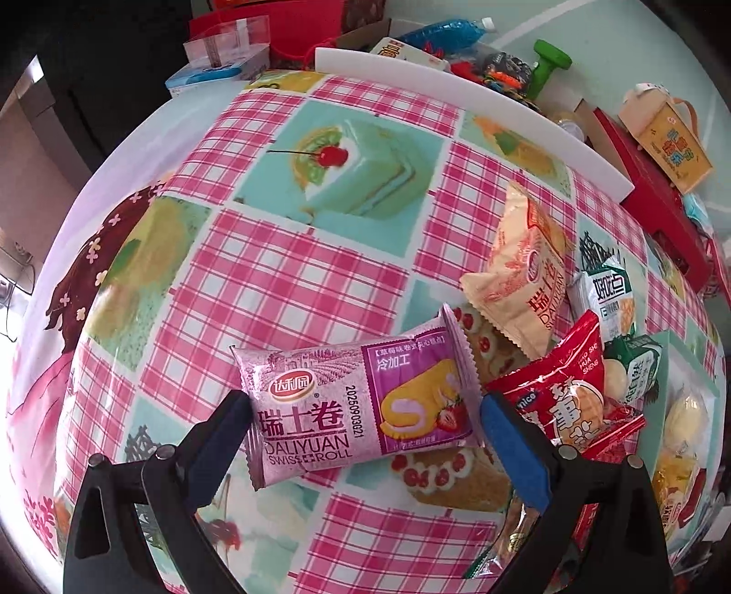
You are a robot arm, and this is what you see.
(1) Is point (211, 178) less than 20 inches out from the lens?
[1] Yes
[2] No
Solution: [1]
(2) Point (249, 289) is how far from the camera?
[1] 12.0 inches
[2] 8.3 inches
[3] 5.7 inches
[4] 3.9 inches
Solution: [3]
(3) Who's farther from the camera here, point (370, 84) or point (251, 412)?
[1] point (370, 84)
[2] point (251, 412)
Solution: [1]
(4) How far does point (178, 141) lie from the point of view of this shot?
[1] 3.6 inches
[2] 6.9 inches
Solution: [2]
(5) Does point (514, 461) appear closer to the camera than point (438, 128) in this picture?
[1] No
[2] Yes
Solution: [2]
